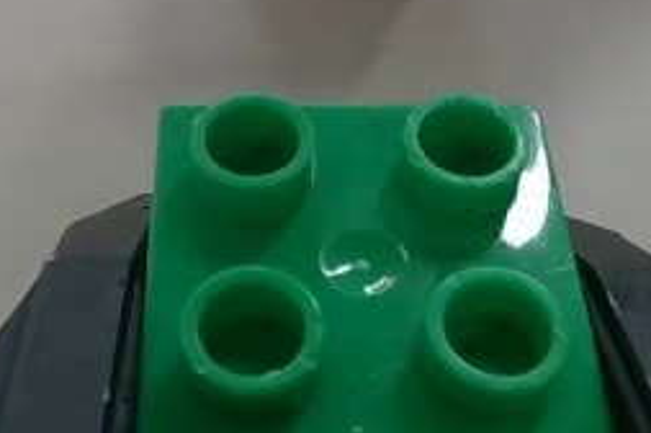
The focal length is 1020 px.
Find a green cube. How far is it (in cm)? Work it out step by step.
Pixel: (371, 387)
Edges: (143, 360), (587, 328)
Span in the image = √((587 − 143)² + (360 − 328)²) = 445 px
True span ≈ 3.2 cm
Distance from the camera = focal length × true span / span in the image = 1020 × 3.2 / 445 = 7.3 cm
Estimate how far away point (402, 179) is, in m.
0.079
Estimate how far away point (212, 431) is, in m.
0.068
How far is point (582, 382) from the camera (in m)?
0.070
